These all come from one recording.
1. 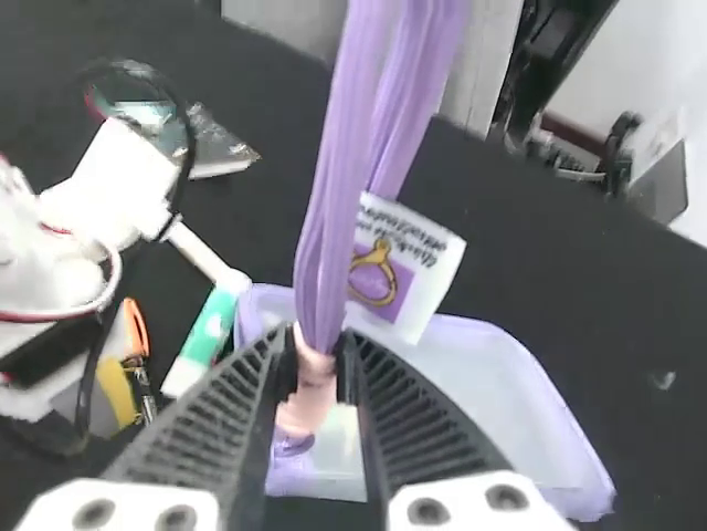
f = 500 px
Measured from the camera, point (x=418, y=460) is 8.7 centimetres away.
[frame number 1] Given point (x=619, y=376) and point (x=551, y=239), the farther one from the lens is point (x=551, y=239).
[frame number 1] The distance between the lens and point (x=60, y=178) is 34.5 centimetres.
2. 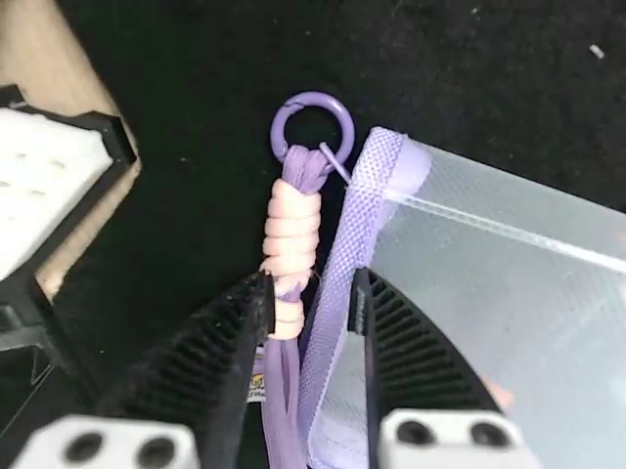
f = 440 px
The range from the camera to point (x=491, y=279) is 14.6 centimetres.
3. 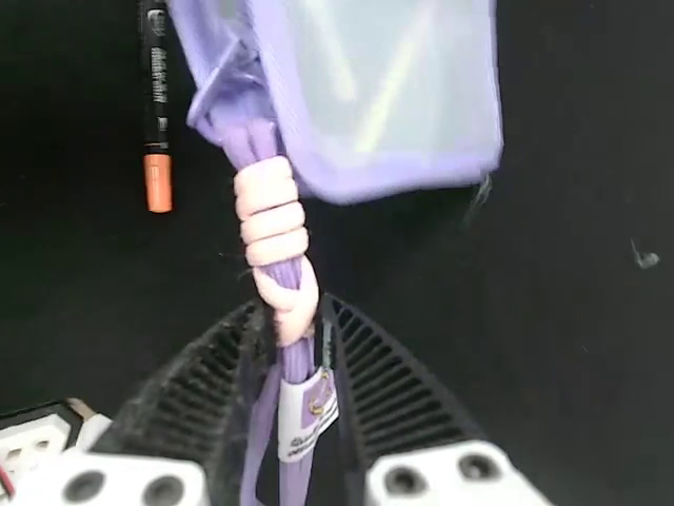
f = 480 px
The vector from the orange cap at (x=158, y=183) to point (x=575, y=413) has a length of 30.1 centimetres.
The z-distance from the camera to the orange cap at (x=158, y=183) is 21.6 centimetres.
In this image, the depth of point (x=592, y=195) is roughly 33.4 centimetres.
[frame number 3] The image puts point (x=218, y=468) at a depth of 8.1 centimetres.
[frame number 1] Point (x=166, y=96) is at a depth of 41.0 centimetres.
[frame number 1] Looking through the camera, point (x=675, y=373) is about 37.3 centimetres away.
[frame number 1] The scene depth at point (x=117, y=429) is 26.9 centimetres.
